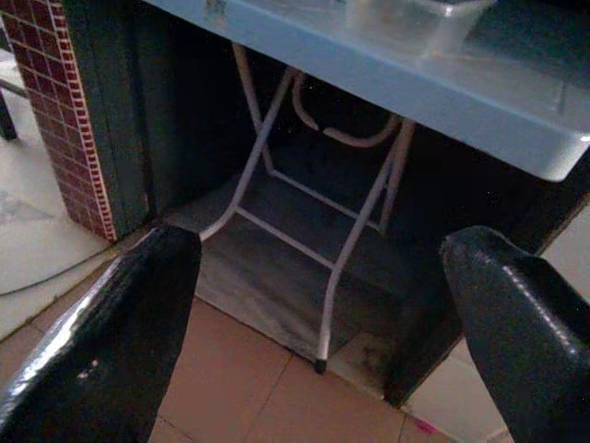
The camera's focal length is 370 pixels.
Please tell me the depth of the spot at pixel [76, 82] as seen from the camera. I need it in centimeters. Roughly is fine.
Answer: Depth: 71 cm.
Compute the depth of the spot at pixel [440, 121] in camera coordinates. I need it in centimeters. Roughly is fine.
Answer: Roughly 34 cm from the viewpoint.
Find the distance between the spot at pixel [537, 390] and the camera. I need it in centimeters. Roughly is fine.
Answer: That's 7 cm.
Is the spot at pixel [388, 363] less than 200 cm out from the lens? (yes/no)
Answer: Yes
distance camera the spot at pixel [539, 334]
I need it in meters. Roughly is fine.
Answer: The depth is 0.06 m.
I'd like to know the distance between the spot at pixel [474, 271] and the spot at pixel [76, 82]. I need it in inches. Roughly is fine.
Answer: I'd say 32 in.
